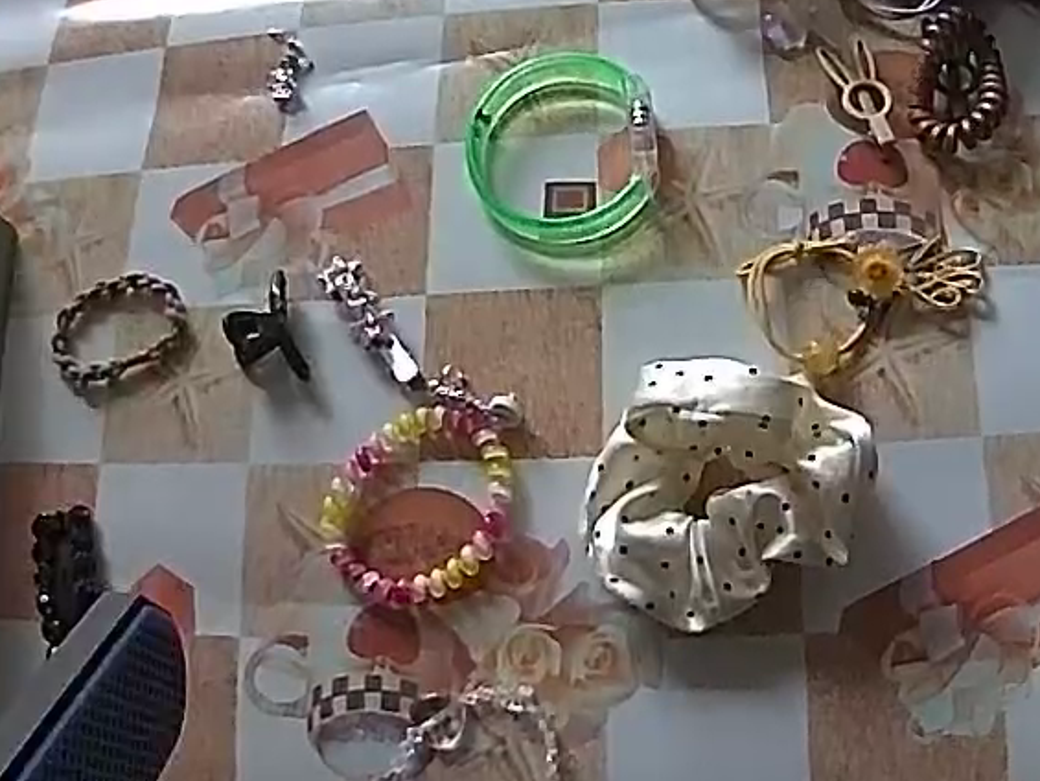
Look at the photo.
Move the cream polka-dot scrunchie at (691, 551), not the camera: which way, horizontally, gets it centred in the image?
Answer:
Left.
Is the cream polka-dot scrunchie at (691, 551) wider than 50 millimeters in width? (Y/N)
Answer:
Y.
